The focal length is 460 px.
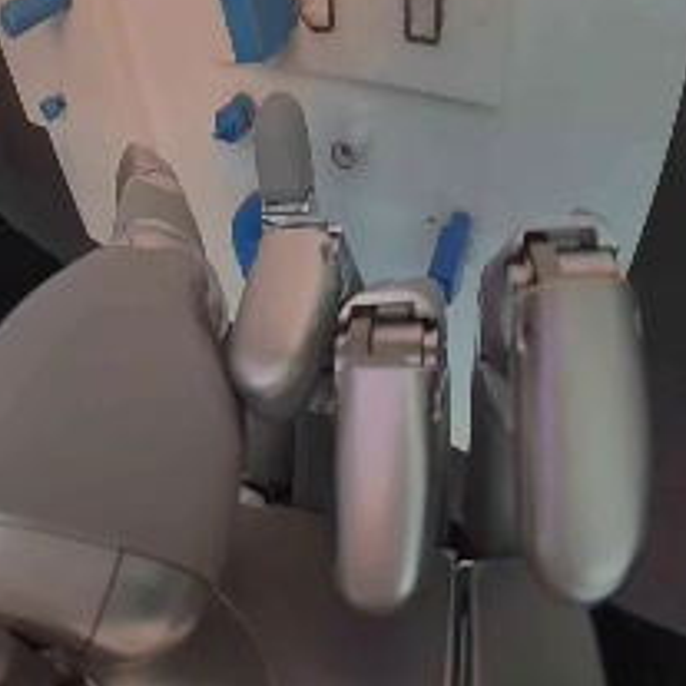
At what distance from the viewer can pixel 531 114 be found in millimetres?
129

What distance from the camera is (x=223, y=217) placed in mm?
229

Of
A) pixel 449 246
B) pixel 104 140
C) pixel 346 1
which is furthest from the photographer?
pixel 104 140

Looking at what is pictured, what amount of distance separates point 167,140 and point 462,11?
0.537 ft

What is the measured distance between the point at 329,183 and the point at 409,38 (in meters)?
0.067

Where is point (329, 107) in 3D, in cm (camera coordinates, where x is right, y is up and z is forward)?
(-0.3, 7.0, 16.0)

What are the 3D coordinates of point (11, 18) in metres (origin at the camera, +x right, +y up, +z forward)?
(-0.150, 0.120, 0.145)

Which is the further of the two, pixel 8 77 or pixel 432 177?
pixel 8 77

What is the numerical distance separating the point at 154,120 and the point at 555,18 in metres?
0.193

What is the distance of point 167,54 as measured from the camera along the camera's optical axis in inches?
7.01

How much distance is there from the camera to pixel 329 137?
0.168m

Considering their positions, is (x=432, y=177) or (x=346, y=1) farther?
(x=432, y=177)

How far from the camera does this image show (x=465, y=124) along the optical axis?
0.141 m

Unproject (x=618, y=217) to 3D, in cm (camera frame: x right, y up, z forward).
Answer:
(9.1, 2.8, 13.3)

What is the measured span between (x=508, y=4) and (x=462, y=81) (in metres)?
0.023

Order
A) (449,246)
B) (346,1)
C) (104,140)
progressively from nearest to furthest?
(346,1), (449,246), (104,140)

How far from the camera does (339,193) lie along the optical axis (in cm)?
18.3

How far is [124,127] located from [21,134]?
187 millimetres

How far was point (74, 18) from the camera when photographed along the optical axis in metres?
0.176

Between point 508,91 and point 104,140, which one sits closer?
point 508,91

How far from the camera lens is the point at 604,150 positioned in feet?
0.408

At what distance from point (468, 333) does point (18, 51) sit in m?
0.299

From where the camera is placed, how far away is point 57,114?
227 mm
